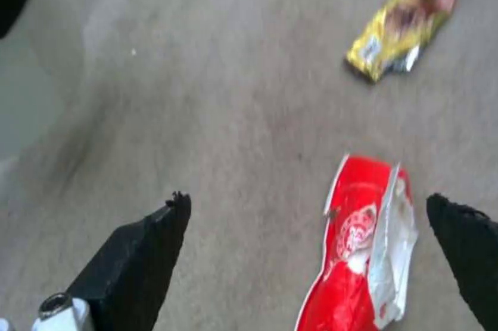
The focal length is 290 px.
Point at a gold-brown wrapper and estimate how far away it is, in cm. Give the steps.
Location: (390, 45)
Endpoints: (379, 10), (426, 44)
Span in the image = sqrt((426 - 379)**2 + (44 - 10)**2) = 58 px
Physical span ~ 7.1 cm
Depth = focal length * physical span / span in the image = 290 * 7.1 / 58 = 35.5 cm
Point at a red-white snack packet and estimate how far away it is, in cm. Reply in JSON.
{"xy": [358, 292], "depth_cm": 22.5}
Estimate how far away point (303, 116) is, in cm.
36.8
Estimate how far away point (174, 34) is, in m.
0.491
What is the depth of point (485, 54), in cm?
35.1
